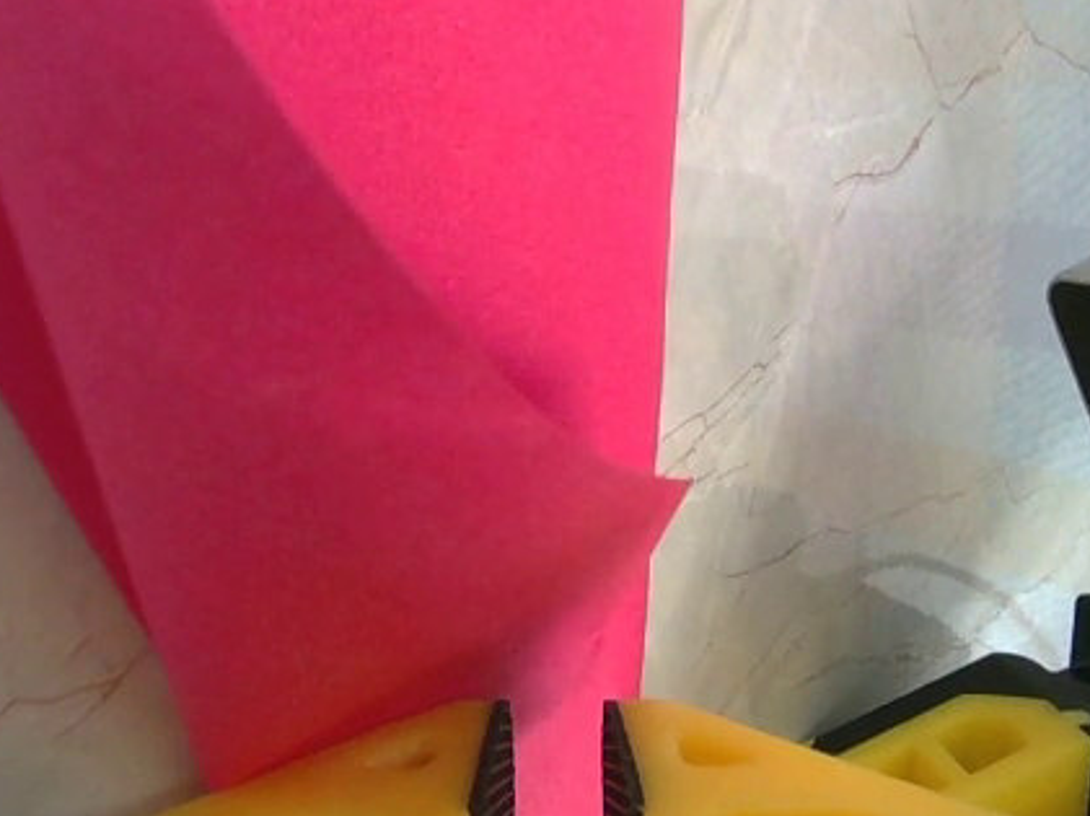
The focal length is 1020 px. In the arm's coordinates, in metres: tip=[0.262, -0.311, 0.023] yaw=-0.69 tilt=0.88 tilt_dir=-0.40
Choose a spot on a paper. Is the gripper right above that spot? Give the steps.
Paper: pixel (247, 66)
Where the gripper would land: (519, 732)
Error right in the image ≈ -0.025 m
Error up in the image ≈ 0.060 m
Image right, in the arm's axes = (cos(yaw), sin(yaw)) = (cos(-0.69), sin(-0.69)) = (0.771, -0.637)
Image up, in the arm's axes = (-sin(yaw), cos(yaw)) = (0.637, 0.771)
Move = error right × image right + error up × image up = -0.025 × (0.771, -0.637) + 0.060 × (0.637, 0.771) = (0.019, 0.062) m
New position = tip + move = (0.262, -0.311) + (0.019, 0.062) = (0.281, -0.249) m
Length of the move = √(0.019² + 0.062²) = 0.065 m
Lined up (within 0.02 m)? 0.065 ≥ 0.02, so no
